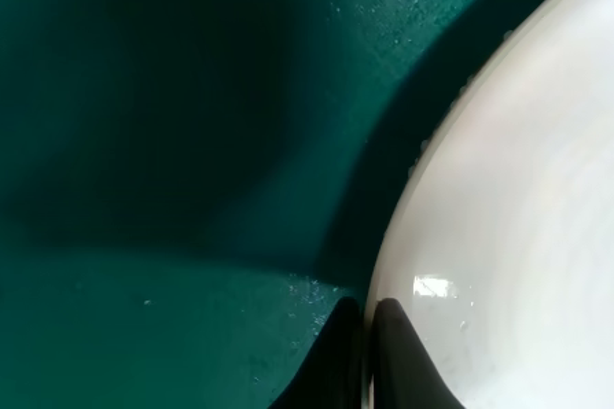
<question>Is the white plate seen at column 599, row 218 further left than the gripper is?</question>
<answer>no</answer>
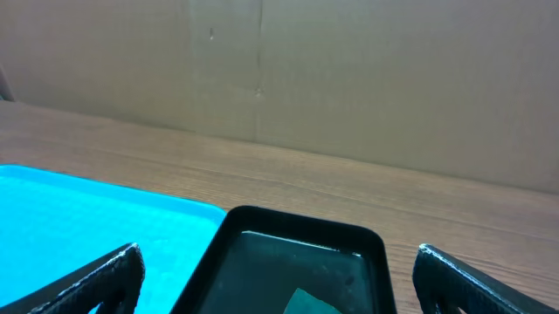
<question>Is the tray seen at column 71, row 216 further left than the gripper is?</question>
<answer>yes</answer>
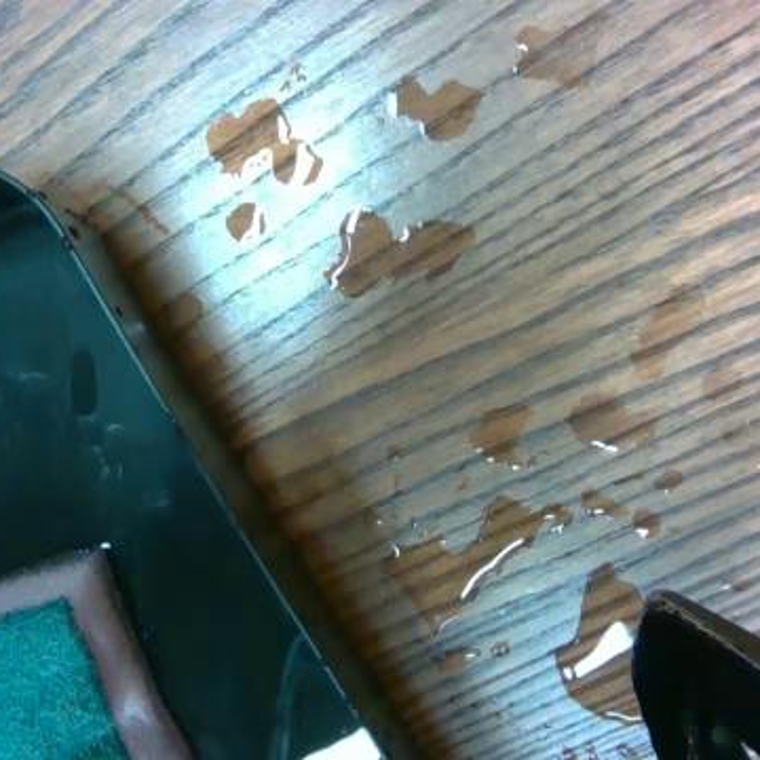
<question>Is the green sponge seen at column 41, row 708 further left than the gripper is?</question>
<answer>yes</answer>
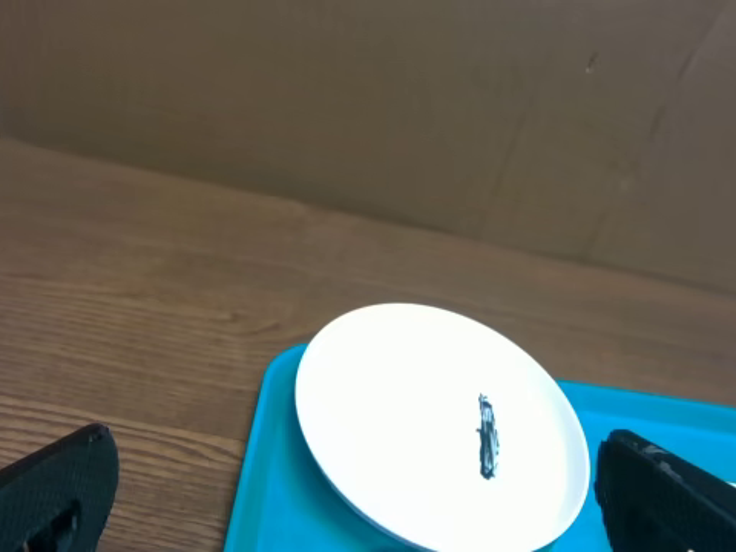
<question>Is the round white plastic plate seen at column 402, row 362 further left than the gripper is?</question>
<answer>no</answer>
